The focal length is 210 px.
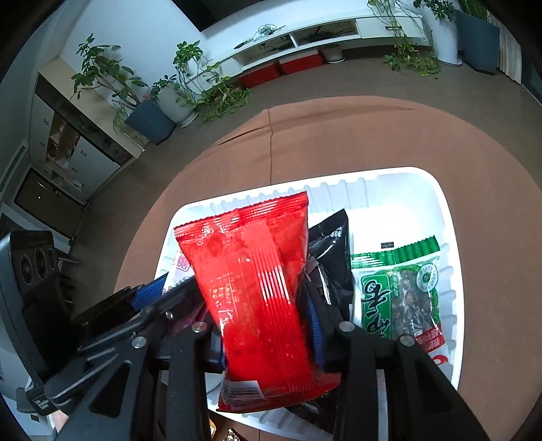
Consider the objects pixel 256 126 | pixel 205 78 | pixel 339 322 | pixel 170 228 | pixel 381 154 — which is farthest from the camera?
pixel 205 78

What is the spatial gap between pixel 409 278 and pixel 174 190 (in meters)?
0.328

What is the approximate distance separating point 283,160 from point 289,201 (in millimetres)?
146

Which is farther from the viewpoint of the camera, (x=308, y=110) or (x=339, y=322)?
(x=308, y=110)

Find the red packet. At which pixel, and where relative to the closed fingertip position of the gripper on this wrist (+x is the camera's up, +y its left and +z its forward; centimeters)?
(257, 288), offset (1.5, 0.6, -5.0)

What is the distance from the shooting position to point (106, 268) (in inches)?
59.15

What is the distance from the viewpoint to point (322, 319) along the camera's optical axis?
0.076 m

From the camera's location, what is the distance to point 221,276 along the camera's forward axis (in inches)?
3.19

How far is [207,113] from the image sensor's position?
1567 mm

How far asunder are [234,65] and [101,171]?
2626 millimetres

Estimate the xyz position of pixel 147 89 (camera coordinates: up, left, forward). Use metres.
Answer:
(1.399, 1.190, 1.377)

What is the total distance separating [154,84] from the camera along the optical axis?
130.5 centimetres

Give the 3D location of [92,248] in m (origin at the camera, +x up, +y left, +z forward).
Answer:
(-0.173, 2.280, 1.939)

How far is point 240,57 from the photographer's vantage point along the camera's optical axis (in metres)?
1.188

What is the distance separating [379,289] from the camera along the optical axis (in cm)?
10.6

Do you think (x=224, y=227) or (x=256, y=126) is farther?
(x=256, y=126)

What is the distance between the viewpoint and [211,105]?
1.542 metres

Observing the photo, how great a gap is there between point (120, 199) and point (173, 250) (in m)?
2.327
